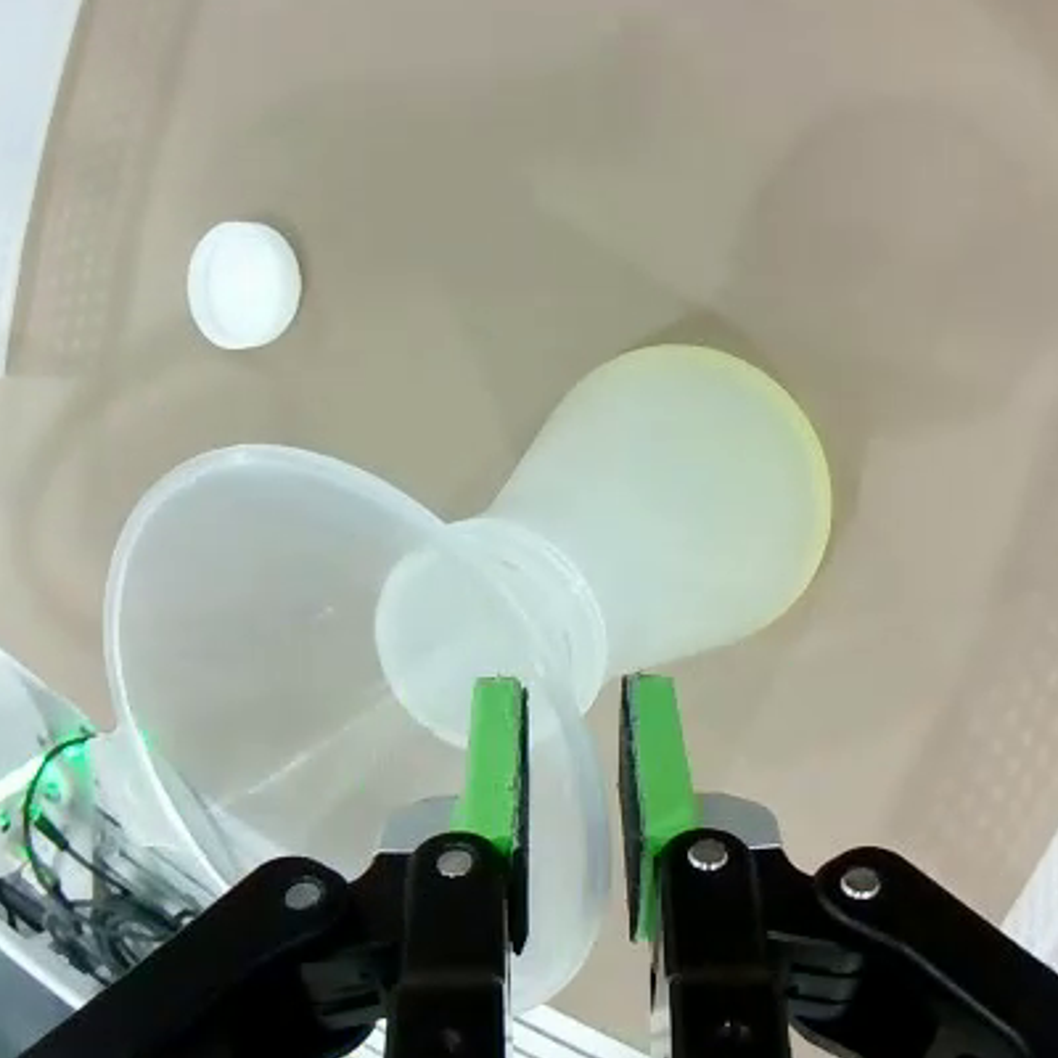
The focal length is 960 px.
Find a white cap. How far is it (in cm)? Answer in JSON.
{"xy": [244, 271], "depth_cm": 38.6}
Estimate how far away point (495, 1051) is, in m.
0.074
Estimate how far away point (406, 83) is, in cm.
35.0
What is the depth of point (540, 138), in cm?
33.4
